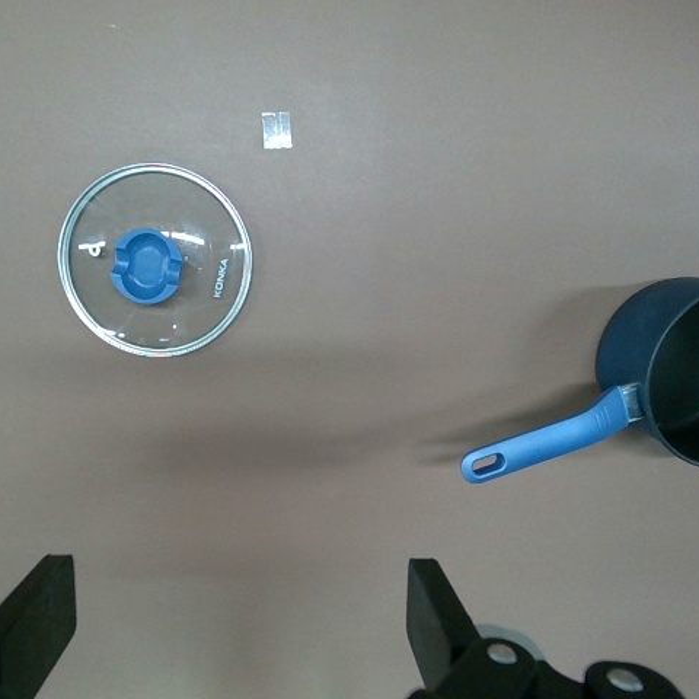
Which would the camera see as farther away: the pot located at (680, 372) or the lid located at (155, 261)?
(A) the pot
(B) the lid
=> (A) the pot
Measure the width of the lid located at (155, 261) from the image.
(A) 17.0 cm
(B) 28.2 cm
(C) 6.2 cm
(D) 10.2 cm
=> (A) 17.0 cm
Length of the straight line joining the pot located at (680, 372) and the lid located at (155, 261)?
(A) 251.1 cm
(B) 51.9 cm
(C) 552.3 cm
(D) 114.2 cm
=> (B) 51.9 cm
